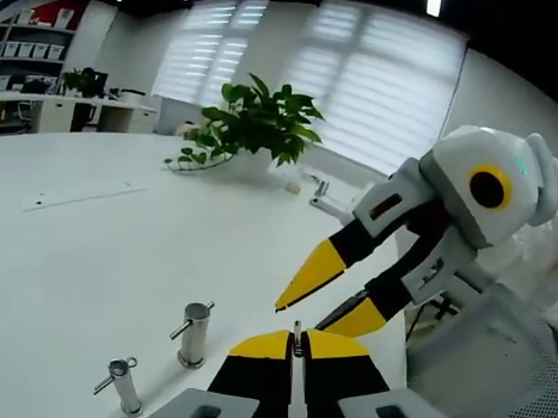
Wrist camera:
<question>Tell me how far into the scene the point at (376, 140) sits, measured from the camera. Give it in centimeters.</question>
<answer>220 centimeters</answer>
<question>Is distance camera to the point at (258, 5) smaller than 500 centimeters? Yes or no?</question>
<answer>Yes</answer>
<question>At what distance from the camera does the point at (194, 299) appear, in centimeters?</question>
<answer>27 centimeters</answer>
